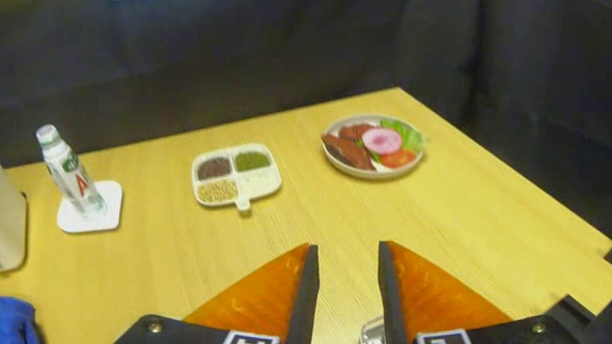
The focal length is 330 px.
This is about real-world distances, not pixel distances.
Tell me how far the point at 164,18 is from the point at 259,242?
490 millimetres

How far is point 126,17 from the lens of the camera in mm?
499

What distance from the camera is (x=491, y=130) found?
888mm

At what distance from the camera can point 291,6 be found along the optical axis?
615 millimetres

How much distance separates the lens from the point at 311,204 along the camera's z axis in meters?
0.557

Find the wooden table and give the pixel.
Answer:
(492, 218)

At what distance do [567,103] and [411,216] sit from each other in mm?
575

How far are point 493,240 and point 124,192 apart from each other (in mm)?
626

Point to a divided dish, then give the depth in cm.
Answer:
(237, 174), 59.9 cm

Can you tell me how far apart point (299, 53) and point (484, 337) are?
2.397 ft

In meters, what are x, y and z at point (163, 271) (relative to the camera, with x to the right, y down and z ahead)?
(-0.207, 0.174, 0.432)

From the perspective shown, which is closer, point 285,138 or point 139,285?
point 139,285

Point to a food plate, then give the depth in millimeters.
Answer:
(373,146), 651 millimeters

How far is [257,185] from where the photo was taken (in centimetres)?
58.2

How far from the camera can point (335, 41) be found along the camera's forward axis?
0.718 metres

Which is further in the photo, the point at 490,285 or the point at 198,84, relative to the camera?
the point at 198,84

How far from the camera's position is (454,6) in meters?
0.734

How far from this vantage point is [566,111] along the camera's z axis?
0.656m

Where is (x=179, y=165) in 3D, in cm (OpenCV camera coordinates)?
(-25.1, -0.6, 63.4)
